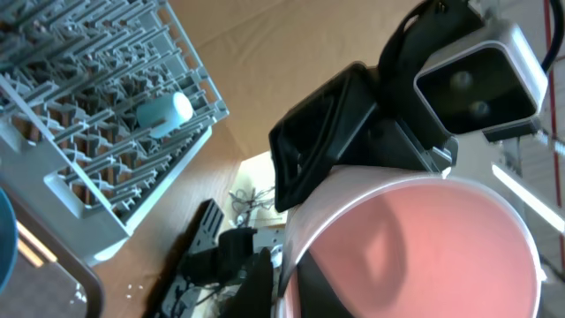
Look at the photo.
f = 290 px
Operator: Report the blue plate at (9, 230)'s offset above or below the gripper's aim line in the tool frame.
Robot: down by 11.6 cm
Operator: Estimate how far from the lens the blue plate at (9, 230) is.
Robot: ~28.3 cm
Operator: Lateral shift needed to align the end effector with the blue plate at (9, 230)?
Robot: left by 27.4 cm
